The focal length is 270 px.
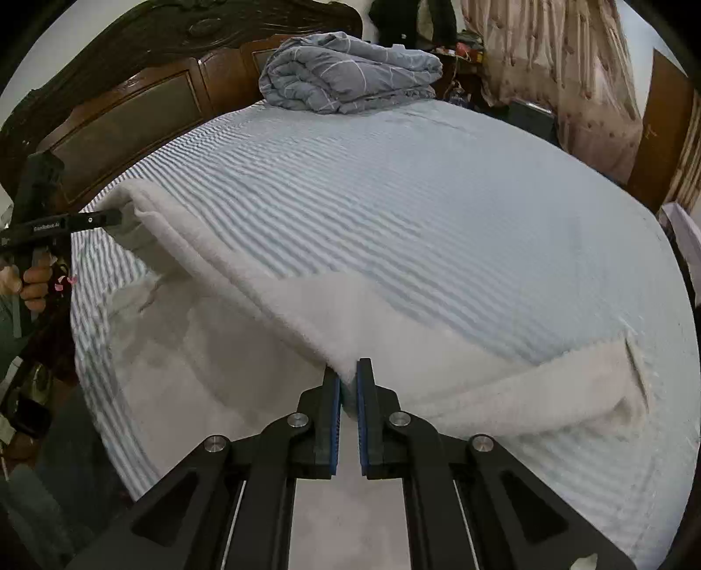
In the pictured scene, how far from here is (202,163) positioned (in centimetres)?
54.5

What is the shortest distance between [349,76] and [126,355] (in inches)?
35.50

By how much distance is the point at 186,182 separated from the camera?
1.613 ft

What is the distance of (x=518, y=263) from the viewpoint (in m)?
0.333

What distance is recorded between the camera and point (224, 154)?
1.847ft

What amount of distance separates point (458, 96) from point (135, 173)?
107.65 inches

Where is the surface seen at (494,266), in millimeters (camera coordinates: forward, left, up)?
(328, -200, 40)

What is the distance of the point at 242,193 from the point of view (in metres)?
0.440

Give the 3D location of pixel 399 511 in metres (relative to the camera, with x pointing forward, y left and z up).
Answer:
(0.165, -0.042, -0.179)

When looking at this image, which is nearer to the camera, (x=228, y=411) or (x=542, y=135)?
(x=228, y=411)

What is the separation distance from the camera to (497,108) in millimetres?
2039

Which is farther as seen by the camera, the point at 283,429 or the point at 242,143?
the point at 242,143

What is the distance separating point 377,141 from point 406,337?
51.7 cm

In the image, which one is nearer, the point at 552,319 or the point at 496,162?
the point at 552,319

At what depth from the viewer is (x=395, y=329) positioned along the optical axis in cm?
26.7

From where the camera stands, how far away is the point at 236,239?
0.363m

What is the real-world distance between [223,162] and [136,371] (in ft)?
1.684
